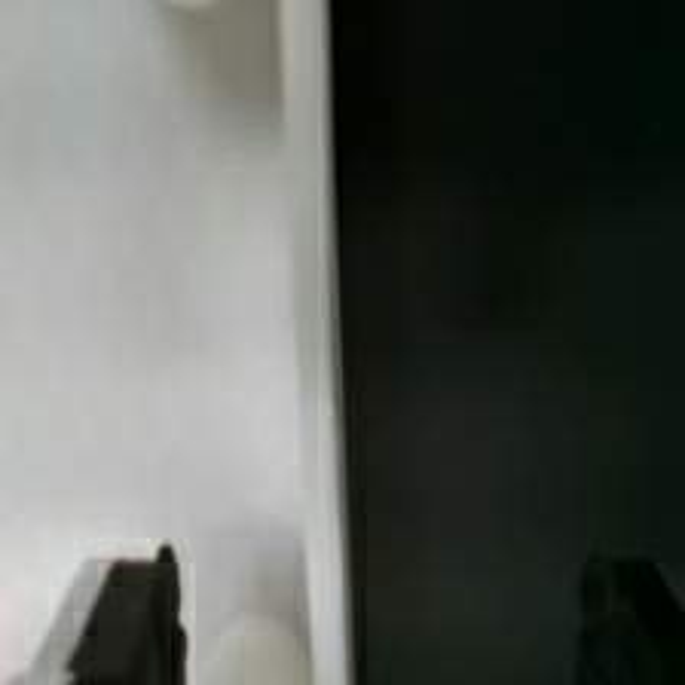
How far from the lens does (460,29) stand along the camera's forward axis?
10.1 centimetres

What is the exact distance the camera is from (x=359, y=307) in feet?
0.367

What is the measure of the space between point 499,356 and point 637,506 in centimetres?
4.4

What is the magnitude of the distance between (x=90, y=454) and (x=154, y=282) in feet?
0.103

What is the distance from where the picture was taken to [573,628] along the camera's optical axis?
13.0 cm

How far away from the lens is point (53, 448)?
0.118 meters

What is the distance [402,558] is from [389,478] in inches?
0.53

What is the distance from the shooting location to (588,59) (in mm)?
103

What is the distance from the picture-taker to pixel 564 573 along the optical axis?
0.416 feet

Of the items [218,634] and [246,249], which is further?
[218,634]

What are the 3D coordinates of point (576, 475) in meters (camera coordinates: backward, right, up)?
(-0.121, 0.057, -0.019)

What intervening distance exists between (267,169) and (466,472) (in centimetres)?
6.4

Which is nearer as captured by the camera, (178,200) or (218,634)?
(178,200)

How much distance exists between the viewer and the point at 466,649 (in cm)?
13.1

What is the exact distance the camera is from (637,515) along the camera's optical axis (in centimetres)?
12.4

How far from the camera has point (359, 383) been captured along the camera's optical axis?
0.116 metres

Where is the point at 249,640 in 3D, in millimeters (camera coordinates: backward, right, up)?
(-128, -26, -45)

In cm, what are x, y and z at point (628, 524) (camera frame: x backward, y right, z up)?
(-12.4, 7.2, -2.7)

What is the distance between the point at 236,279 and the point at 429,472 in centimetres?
5.4

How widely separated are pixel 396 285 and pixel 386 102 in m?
0.023
